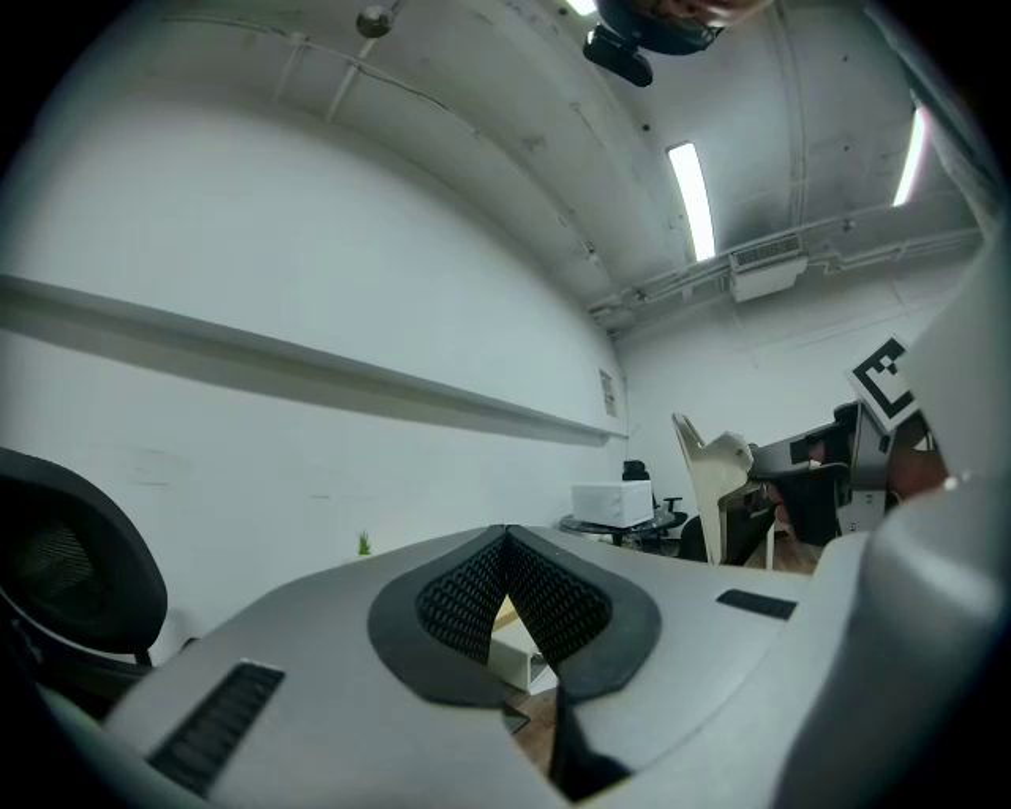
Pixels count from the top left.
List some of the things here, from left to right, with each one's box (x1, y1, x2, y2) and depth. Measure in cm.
- black desk: [559, 510, 687, 547]; 124.2 cm
- white box: [572, 480, 654, 528]; 122.9 cm

